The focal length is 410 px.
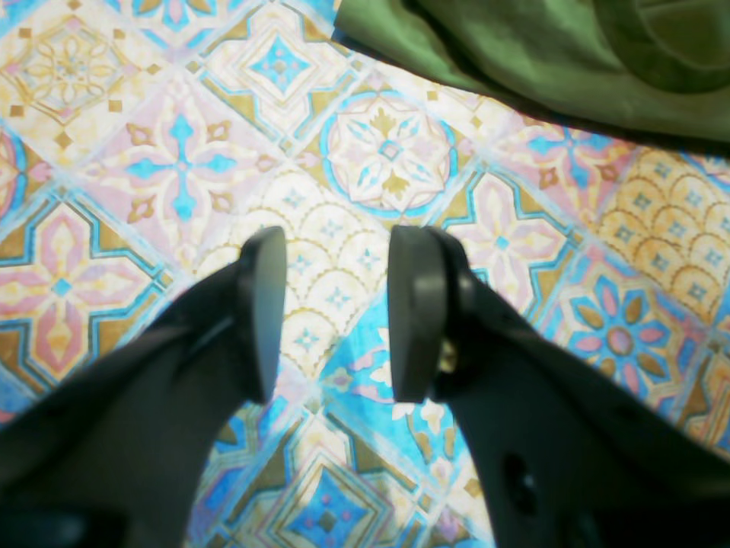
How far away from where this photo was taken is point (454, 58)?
0.27 meters

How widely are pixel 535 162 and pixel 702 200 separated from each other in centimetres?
12.0

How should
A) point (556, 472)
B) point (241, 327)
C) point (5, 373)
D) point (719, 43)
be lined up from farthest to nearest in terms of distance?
1. point (719, 43)
2. point (5, 373)
3. point (241, 327)
4. point (556, 472)

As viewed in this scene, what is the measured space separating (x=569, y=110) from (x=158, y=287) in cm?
27.4

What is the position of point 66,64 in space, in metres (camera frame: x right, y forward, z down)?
(-0.176, 0.237, -0.123)

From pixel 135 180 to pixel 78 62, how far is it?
0.09 m

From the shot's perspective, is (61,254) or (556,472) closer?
(556,472)

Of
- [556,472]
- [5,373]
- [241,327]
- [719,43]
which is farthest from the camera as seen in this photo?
[719,43]

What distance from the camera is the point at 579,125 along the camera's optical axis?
0.28 metres

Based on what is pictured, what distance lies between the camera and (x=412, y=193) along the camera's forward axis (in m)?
0.25

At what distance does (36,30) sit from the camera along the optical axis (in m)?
0.24

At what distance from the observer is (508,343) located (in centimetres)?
7.7

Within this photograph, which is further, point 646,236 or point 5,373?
point 646,236

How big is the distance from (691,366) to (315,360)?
0.734 ft

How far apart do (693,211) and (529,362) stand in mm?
288

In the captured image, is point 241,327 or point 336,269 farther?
point 336,269

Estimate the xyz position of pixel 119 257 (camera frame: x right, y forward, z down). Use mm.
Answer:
(-130, 213, -8)

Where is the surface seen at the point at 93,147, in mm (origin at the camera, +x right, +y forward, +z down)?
(-152, 226, -71)

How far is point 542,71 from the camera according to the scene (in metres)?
0.26

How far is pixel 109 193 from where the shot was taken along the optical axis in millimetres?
221

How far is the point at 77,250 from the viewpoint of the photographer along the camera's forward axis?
211 millimetres

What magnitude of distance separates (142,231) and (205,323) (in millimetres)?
167

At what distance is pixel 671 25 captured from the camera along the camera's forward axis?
26.0 cm
